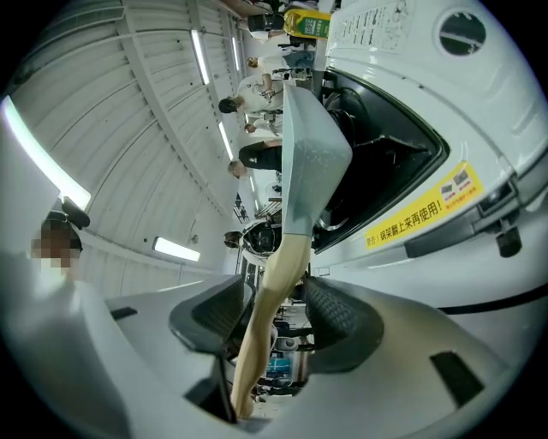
closest to lens, the spot at (161, 224) or the spot at (216, 184) = spot at (161, 224)
distance the spot at (216, 184) to the spot at (161, 224) (metres) = 2.1
the spot at (156, 177) camera depth (metres) = 1.6
distance camera to the spot at (166, 234) (metres) = 1.9
measured depth of the spot at (176, 268) (metres) = 1.9
sensor-to-spot at (162, 231) distance (metres) = 1.8
the spot at (166, 234) ↔ the spot at (156, 177) distance (metres) = 1.0
